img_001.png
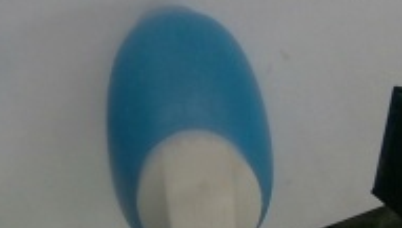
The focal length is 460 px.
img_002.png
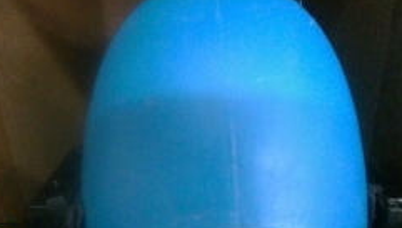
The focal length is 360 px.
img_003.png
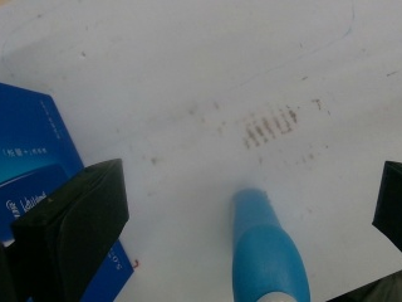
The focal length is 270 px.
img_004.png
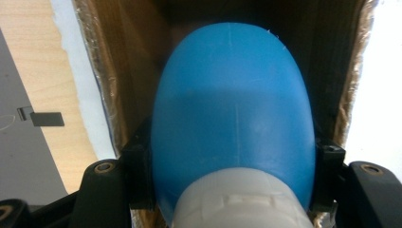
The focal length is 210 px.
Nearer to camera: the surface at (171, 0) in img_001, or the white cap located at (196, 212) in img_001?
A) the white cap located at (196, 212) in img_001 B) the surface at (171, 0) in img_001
A
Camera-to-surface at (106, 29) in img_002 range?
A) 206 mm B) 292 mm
A
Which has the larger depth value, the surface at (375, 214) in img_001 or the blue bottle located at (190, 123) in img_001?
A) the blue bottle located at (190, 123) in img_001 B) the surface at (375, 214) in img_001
B
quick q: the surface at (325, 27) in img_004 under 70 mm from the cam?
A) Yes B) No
B
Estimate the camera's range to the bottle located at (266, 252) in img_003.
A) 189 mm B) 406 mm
A
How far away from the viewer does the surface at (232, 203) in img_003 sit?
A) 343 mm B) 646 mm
A
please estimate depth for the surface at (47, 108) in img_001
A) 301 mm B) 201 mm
A
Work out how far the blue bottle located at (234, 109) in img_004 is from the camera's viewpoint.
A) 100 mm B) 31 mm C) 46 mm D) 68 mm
D
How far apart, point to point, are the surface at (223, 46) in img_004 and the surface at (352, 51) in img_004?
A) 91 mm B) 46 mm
B
